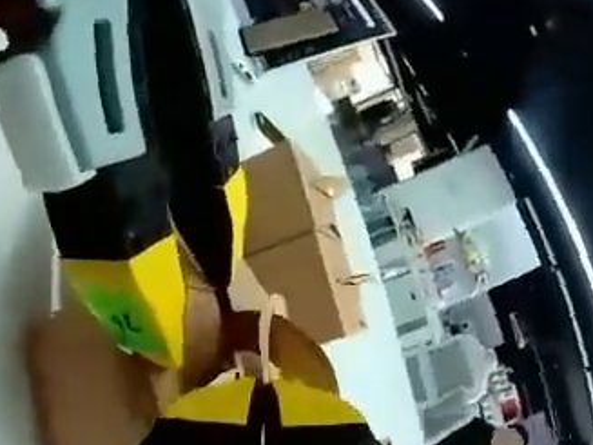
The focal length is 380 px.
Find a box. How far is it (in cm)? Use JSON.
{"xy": [303, 269], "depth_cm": 32.6}
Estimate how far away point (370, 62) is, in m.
4.911
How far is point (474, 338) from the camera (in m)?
2.303
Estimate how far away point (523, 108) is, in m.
3.297
